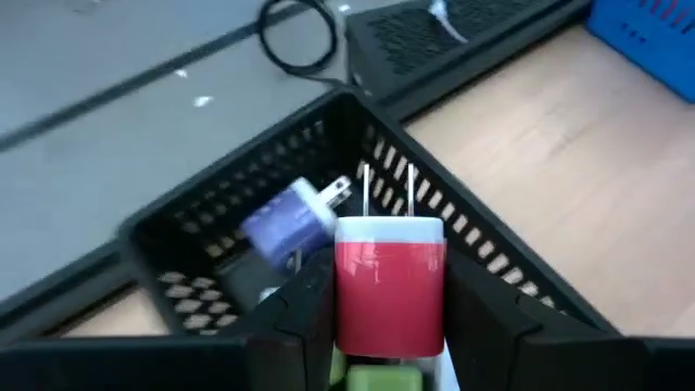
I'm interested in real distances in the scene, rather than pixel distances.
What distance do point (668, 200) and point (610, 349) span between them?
0.654 feet

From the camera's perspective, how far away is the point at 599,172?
0.191 metres

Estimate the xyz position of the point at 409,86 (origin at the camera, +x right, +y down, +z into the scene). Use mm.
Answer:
(32, -62, 191)

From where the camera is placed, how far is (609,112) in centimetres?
20.8

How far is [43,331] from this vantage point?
14.6 cm

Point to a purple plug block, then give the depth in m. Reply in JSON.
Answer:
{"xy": [285, 221], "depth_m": 0.144}

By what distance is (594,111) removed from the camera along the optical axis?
8.20 inches

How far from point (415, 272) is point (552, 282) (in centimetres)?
6.5

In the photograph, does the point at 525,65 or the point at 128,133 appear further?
the point at 128,133

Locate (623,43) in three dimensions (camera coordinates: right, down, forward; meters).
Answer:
(0.178, -0.101, 0.226)

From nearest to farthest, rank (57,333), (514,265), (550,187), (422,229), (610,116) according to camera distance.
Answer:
(422,229) → (514,265) → (57,333) → (550,187) → (610,116)

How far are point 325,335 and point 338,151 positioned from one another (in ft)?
0.340

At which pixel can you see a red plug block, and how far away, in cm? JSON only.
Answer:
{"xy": [390, 273], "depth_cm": 8.2}

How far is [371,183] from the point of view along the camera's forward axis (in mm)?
178

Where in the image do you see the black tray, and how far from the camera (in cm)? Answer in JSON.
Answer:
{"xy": [218, 232], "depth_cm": 15.3}

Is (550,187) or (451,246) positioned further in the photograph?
(550,187)

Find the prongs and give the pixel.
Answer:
[411, 191]

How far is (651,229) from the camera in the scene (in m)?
0.177

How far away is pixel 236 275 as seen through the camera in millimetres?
166

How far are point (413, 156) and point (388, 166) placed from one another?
0.89 inches

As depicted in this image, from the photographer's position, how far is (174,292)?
0.121m
